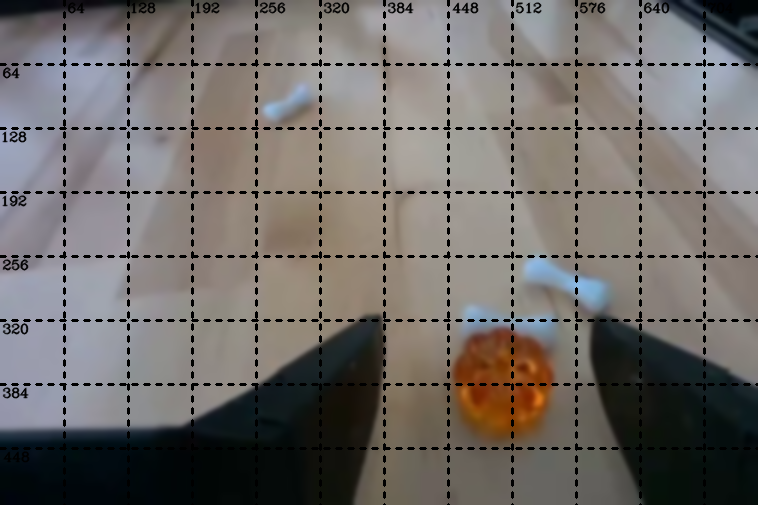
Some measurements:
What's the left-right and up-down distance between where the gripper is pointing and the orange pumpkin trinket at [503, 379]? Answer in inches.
Right: 0.1 inches and down: 0.3 inches

